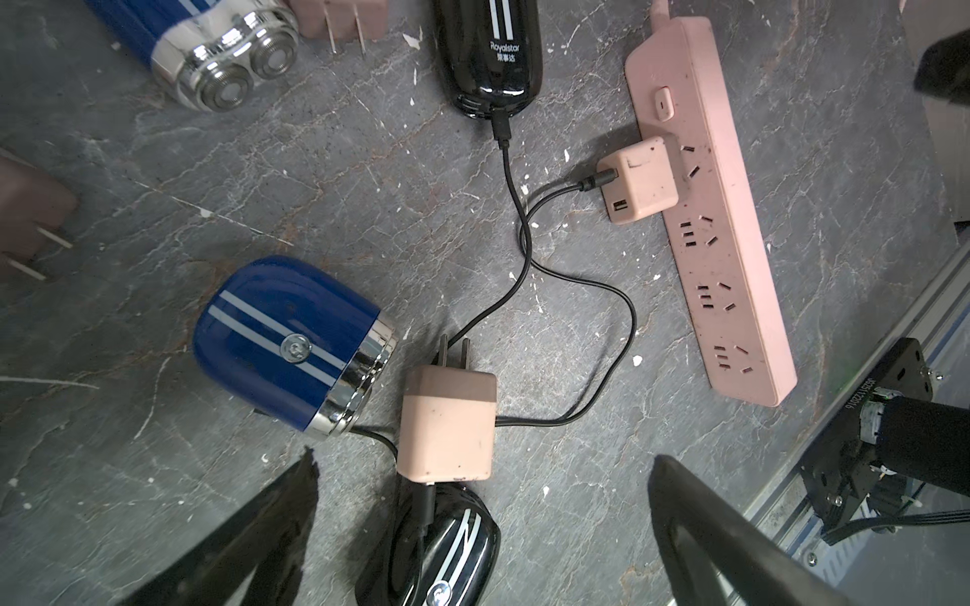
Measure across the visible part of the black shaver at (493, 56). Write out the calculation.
True span ≈ 5.1 cm
Edges: (443, 61), (542, 52)
Span in the image = √((542 − 443)² + (61 − 52)²) = 99 px
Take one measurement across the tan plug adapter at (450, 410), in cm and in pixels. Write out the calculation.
True span ≈ 4.2 cm
Edges: (402, 406), (495, 415)
Span in the image = √((495 − 402)² + (415 − 406)²) = 93 px
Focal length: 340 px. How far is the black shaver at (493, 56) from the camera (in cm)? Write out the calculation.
Distance = focal length × true span ÷ span in the image = 340 × 5.1 ÷ 99 = 17.5 cm
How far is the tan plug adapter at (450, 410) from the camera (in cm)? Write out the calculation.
Distance = focal length × true span ÷ span in the image = 340 × 4.2 ÷ 93 = 15.4 cm
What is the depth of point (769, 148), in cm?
27.7
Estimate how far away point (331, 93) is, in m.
0.165
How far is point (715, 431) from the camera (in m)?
0.253
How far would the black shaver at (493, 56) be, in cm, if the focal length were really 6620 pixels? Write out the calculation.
Distance = focal length × true span ÷ span in the image = 6620 × 5.1 ÷ 99 = 341.0 cm
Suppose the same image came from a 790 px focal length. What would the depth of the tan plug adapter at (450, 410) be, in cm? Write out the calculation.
Distance = focal length × true span ÷ span in the image = 790 × 4.2 ÷ 93 = 35.7 cm
